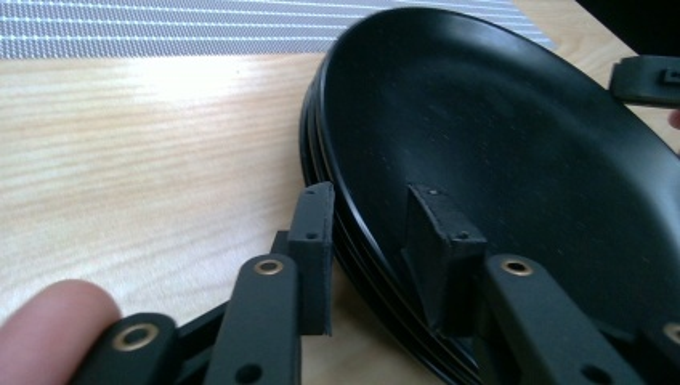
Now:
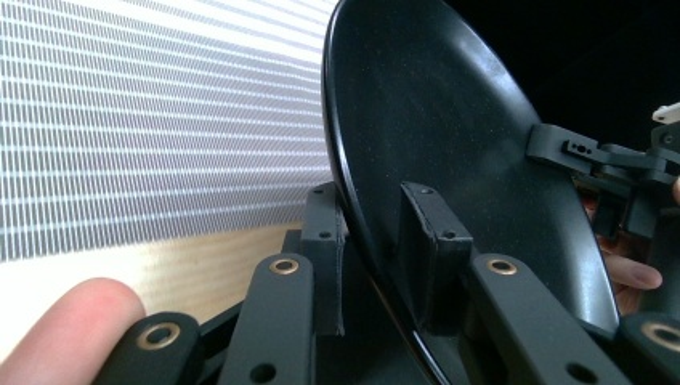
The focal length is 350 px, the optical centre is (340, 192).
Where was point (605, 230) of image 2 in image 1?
out of view
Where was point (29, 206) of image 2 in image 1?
[93, 25]
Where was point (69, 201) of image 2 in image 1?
[124, 24]
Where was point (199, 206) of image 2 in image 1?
[237, 34]
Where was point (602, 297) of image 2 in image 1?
out of view
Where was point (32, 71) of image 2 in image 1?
out of view
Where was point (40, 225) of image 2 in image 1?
[103, 37]
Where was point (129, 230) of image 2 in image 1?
[176, 45]
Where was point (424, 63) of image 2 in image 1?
moved
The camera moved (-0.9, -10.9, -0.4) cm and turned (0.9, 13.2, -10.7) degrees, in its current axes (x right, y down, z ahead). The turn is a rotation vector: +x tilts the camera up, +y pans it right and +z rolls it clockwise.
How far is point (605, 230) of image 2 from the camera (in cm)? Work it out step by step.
In image 1: out of view, so can't triangulate
Depth ≈ 23.6 cm
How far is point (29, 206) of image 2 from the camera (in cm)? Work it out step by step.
In image 1: (93, 25)
Lens distortion: small
Without the rotation = (93, 25) rotated by (-0.9, -13.2, 10.7) degrees = (-3, -63)
Parallax in y = -63 - 206 = -269 px
Pixels from centre = -63 - 192 = -255 px
Depth = (focal length × move down - pixels from centre × move ahead) / parallax = (350 × (-10.9) - (-255) × (-0.4)) / (-269) = (-3815 - 102) / (-269) = -3917 / (-269) = 14.6 cm
